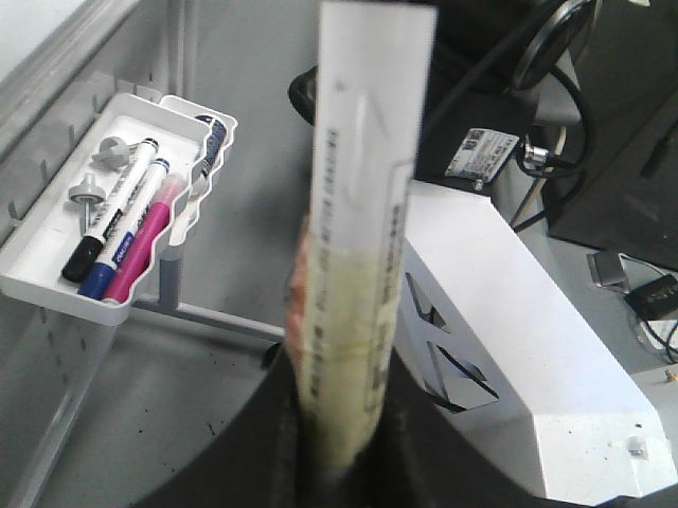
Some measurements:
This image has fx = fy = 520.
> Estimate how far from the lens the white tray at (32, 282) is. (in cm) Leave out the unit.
33.0
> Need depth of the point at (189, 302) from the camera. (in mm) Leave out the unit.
1170
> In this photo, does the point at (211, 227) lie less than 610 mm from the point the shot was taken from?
nope
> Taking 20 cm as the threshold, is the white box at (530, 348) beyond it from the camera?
yep
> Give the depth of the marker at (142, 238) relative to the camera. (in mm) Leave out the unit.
391
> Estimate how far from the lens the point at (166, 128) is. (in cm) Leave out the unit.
47.5
